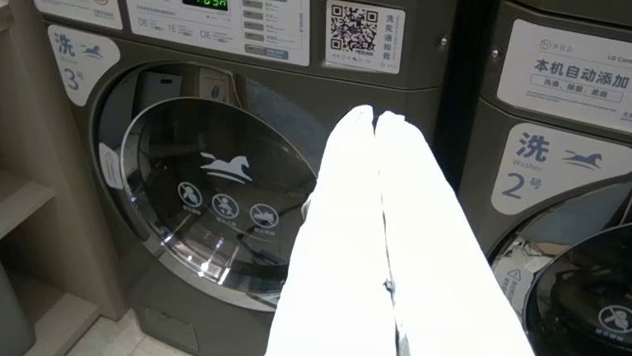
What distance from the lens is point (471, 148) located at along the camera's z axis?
2.407 feet

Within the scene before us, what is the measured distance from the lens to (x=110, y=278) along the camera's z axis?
4.432 ft

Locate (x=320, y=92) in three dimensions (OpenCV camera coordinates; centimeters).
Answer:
(0.6, -12.0, 75.2)

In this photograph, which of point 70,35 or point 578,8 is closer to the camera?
point 578,8

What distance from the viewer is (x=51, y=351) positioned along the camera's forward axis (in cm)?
134.4

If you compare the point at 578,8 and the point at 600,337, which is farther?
the point at 600,337

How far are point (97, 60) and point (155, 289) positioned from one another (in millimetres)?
584

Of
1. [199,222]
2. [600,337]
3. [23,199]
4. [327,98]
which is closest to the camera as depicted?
[327,98]

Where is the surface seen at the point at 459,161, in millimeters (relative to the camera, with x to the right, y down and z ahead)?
(209, -25, 784)

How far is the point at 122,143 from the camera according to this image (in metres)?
0.990

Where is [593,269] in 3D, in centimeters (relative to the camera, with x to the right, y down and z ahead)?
(39.6, 13.1, 76.2)

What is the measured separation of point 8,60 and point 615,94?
0.964 metres

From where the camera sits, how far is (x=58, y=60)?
905mm

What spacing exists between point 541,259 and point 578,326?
15.1 cm

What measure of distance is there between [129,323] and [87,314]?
111 millimetres

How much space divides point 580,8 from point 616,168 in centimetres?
20.7

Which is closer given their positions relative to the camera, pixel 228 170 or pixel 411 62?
pixel 411 62

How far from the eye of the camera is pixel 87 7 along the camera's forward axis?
2.640 feet

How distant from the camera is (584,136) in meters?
0.636

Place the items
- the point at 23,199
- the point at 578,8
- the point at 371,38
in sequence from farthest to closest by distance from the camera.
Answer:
the point at 23,199, the point at 371,38, the point at 578,8

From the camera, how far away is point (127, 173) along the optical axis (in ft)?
3.392

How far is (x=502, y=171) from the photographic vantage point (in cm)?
71.4

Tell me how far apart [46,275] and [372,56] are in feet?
3.876
